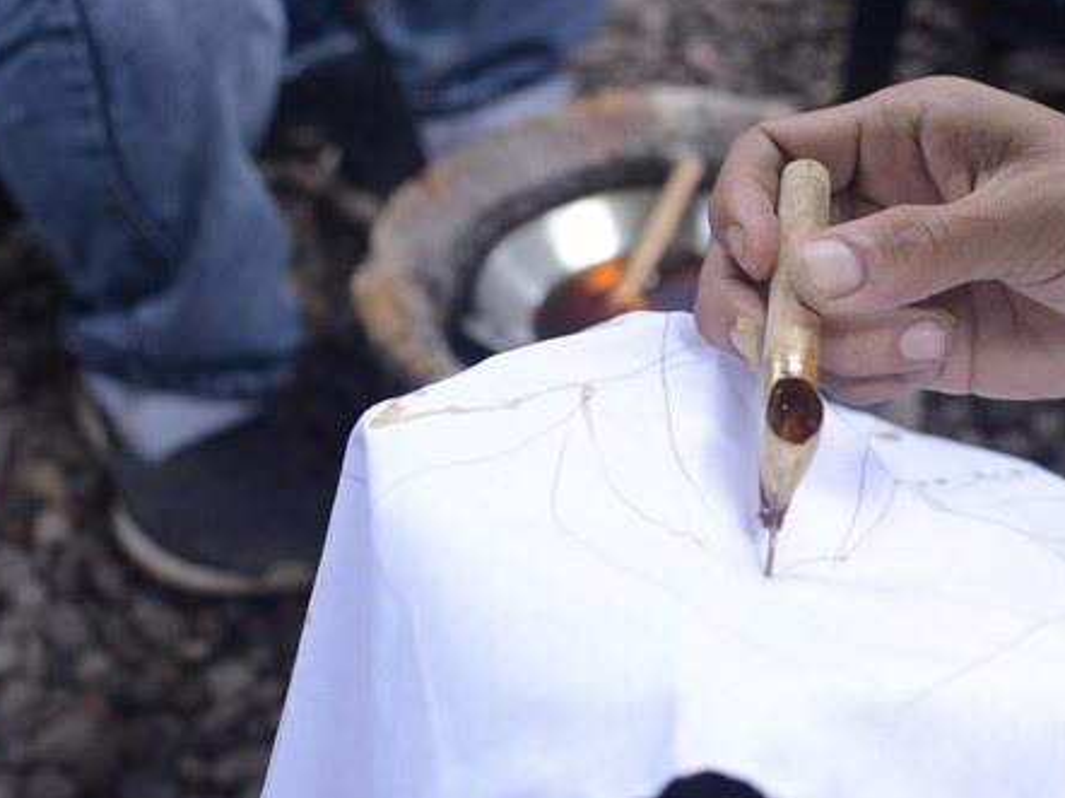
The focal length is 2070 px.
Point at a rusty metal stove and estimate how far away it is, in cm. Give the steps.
Pixel: (528, 223)
Edges: (365, 324), (769, 102)
Size in the image = √((769 - 365)² + (324 - 102)²) = 461 px
Physical size ≈ 26.4 cm
Distance from the camera = focal length · physical size / size in the image = 2070 · 26.4 / 461 = 118.5 cm
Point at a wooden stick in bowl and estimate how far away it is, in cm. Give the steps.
Pixel: (656, 232)
Edges: (618, 312), (697, 155)
Size in the image = √((697 - 618)² + (312 - 155)²) = 176 px
Physical size ≈ 9.9 cm
Distance from the camera = focal length · physical size / size in the image = 2070 · 9.9 / 176 = 116.4 cm
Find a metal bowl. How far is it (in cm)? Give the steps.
Pixel: (560, 259)
Edges: (459, 317), (702, 196)
Size in the image = √((702 - 459)² + (317 - 196)²) = 271 px
Physical size ≈ 15.6 cm
Distance from the camera = focal length · physical size / size in the image = 2070 · 15.6 / 271 = 119.2 cm
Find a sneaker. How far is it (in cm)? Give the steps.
Pixel: (246, 488)
Edges: (145, 570), (381, 374)
Size in the image = √((381 - 145)² + (570 - 374)²) = 307 px
Physical size ≈ 17.7 cm
Distance from the camera = focal length · physical size / size in the image = 2070 · 17.7 / 307 = 119.3 cm
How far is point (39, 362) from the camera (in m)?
1.330
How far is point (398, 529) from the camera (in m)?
0.753
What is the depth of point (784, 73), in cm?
159.0
